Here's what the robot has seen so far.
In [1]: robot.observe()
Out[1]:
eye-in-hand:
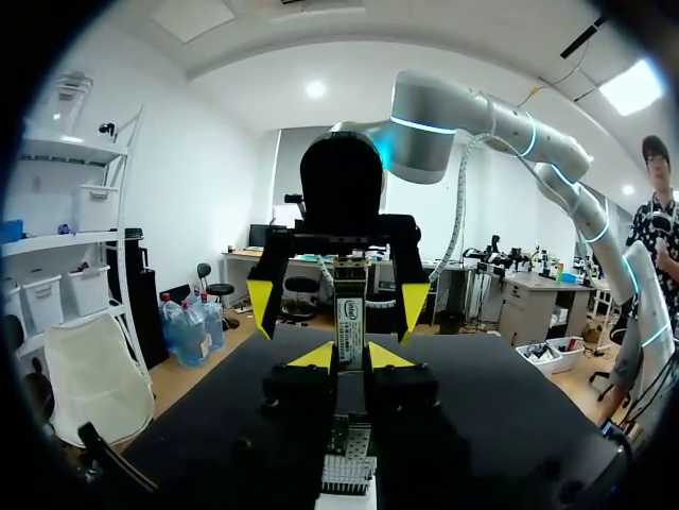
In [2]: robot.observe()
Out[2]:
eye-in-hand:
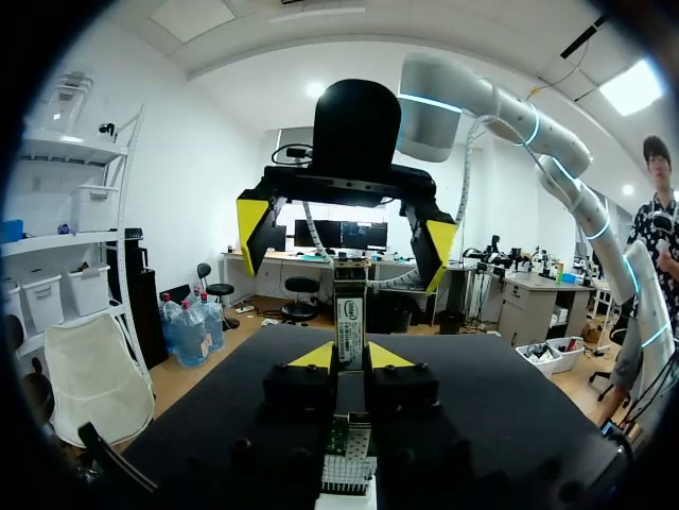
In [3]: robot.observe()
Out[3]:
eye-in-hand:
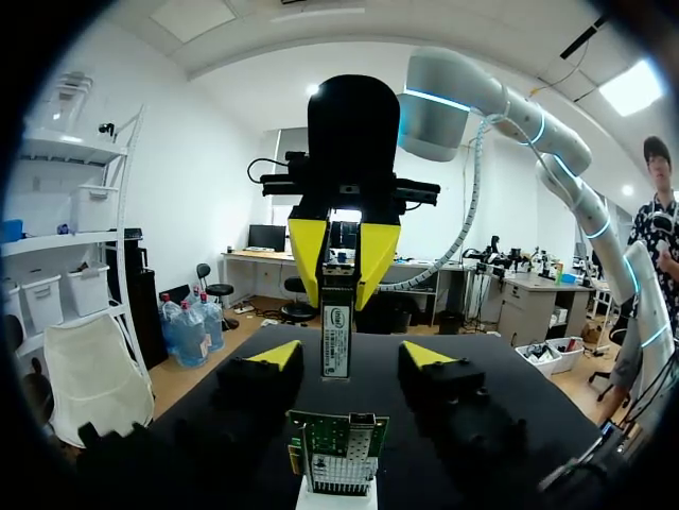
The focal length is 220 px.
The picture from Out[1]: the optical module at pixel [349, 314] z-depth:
11 cm.
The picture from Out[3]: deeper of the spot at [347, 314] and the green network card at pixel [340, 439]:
The green network card at pixel [340, 439].
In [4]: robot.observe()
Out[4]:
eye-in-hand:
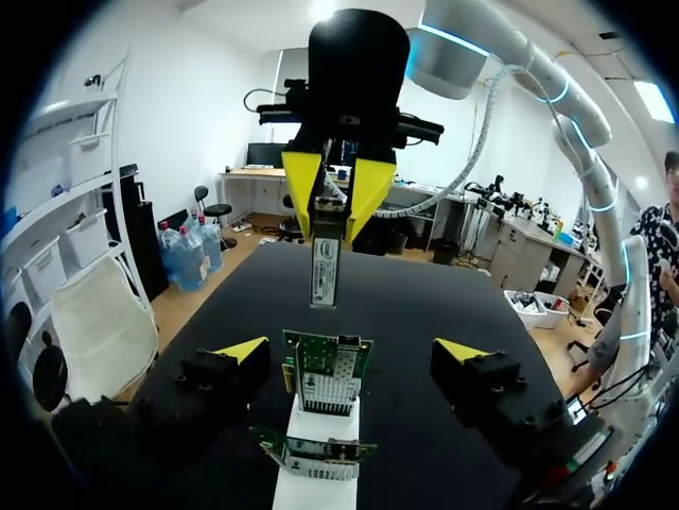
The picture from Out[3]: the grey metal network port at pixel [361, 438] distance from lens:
11 cm.
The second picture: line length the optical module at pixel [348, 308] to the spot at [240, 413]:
29 cm.
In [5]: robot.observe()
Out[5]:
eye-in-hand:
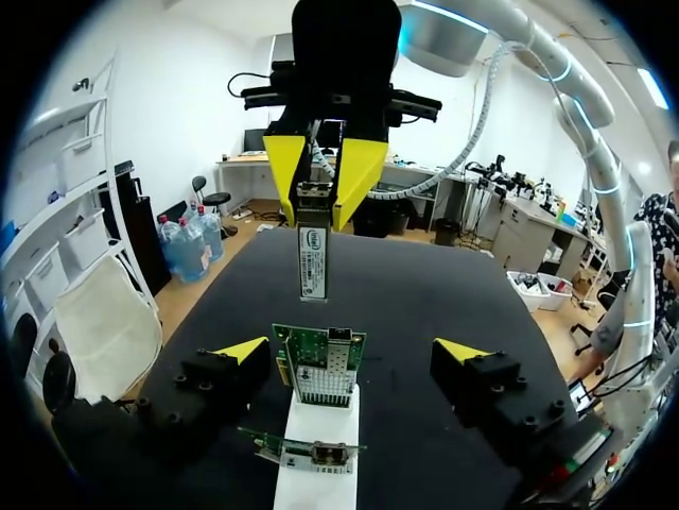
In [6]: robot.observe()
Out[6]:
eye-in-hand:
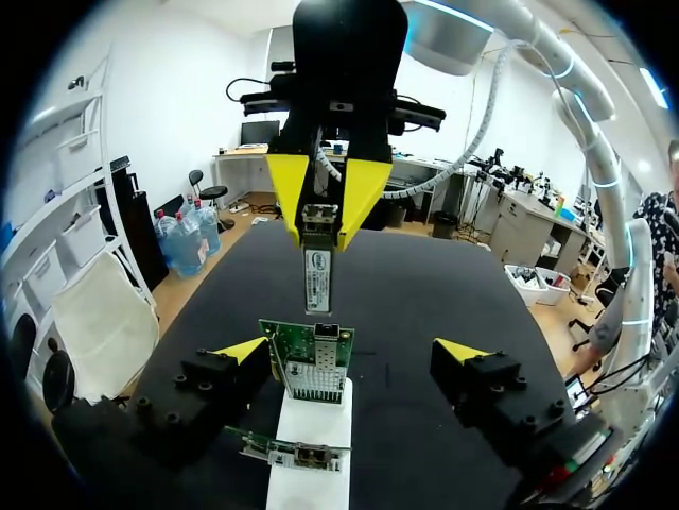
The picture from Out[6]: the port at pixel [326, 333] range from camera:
14 cm.
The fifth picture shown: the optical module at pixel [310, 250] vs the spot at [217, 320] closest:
The optical module at pixel [310, 250].
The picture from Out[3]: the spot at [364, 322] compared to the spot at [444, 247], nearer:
The spot at [364, 322].
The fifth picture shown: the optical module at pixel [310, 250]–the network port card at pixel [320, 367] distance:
11 cm.
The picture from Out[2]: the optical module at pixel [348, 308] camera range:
10 cm.
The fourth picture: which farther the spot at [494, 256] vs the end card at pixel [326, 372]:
The spot at [494, 256].
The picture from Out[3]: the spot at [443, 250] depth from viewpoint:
278 cm.
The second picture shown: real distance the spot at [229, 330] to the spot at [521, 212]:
399 cm.
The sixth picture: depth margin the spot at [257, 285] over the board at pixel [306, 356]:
22 cm.
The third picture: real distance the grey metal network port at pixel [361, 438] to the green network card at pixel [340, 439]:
2 cm.
